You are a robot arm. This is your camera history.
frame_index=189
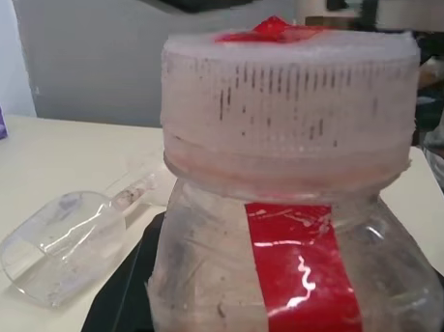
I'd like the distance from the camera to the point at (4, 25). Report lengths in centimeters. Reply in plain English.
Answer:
In this image, the depth of the point at (4, 25) is roughly 79.2 centimetres.
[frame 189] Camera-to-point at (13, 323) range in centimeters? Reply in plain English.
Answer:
The point at (13, 323) sits 26.8 centimetres from the camera.
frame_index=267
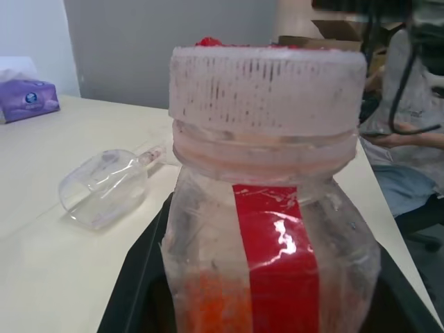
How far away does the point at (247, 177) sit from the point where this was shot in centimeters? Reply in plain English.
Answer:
The point at (247, 177) appears at a camera distance of 6.2 centimetres.
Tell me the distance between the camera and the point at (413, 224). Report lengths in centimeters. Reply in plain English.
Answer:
By my estimate, the point at (413, 224) is 92.3 centimetres from the camera.
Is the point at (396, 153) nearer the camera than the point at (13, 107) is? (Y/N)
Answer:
N
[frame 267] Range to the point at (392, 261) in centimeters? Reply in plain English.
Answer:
In camera coordinates, the point at (392, 261) has a depth of 6.8 centimetres.
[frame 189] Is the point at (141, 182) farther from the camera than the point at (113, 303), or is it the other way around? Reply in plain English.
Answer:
Of the point at (141, 182) and the point at (113, 303), the more remote from the camera is the point at (141, 182).
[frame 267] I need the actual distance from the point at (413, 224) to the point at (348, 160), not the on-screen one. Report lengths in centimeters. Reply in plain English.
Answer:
The distance separating the point at (413, 224) and the point at (348, 160) is roughly 107.8 centimetres.
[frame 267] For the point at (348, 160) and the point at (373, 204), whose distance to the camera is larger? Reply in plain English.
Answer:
Between the point at (348, 160) and the point at (373, 204), the more distant from the lens is the point at (373, 204).
